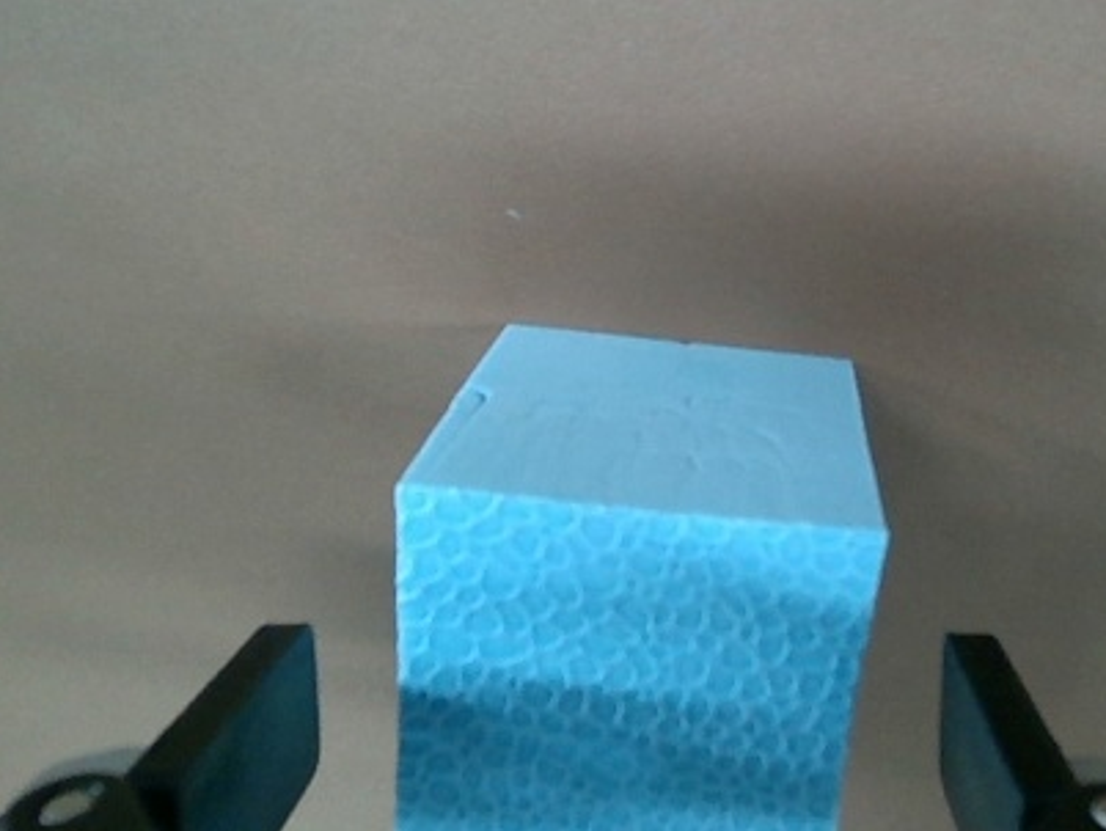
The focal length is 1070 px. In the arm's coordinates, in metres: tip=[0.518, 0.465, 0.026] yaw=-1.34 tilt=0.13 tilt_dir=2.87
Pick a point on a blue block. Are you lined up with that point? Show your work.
Blue block: at (642, 650)
Spot straight below the gripper: (638, 653)
Gap right in the image ≈ 0.006 m
Gap up in the image ≈ 0.024 m
Image right, in the arm's axes = (cos(yaw), sin(yaw)) = (cos(-1.34), sin(-1.34)) = (0.229, -0.973)
Image up, in the arm's axes = (-sin(yaw), cos(yaw)) = (0.973, 0.229)
Move = gap right · image right + gap up · image up = 0.006 · (0.229, -0.973) + 0.024 · (0.973, 0.229) = (0.025, 0.000) m
New position = tip + move = (0.518, 0.465) + (0.025, 0.000) = (0.543, 0.465) m
Distance to move = √(0.025² + 0.000²) = 0.025 m
Lined up (within 0.02 m)? 0.025 ≥ 0.02, so no
